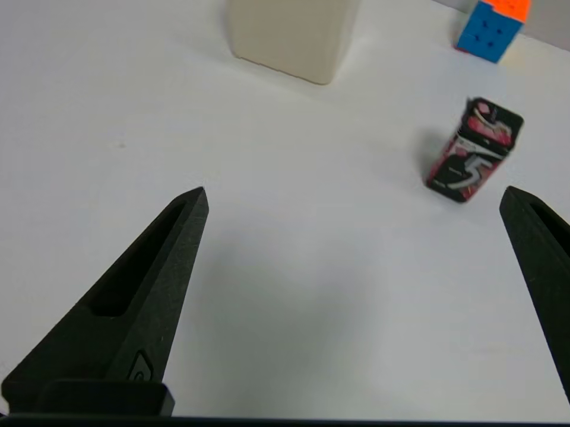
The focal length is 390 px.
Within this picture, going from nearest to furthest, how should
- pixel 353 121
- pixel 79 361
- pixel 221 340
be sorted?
1. pixel 79 361
2. pixel 221 340
3. pixel 353 121

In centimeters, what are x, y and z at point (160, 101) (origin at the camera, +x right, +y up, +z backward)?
(-11.6, 10.6, -37.5)

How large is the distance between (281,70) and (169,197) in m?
0.176

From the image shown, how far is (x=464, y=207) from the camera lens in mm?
331

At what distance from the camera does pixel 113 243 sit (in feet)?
0.998

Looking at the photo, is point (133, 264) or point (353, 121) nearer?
point (133, 264)

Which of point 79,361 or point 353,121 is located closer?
point 79,361

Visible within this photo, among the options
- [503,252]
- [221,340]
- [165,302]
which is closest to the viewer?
[165,302]

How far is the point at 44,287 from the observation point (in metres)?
0.286

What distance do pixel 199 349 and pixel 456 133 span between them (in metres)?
0.242

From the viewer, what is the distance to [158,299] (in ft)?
0.278

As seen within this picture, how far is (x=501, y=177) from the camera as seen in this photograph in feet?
1.149

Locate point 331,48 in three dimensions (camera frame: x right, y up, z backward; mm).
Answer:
(43, 151, -350)

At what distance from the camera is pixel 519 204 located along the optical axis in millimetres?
103

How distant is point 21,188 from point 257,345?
0.227m

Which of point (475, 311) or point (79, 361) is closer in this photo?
point (79, 361)

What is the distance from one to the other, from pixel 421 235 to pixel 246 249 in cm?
14.6

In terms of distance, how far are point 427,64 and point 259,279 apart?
311 millimetres

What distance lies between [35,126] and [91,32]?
128 millimetres

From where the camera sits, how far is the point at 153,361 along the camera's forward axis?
81mm

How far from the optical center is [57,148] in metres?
0.344

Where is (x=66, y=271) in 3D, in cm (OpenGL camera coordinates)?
(-15.7, -4.2, -29.3)

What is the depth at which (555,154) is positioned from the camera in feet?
1.204
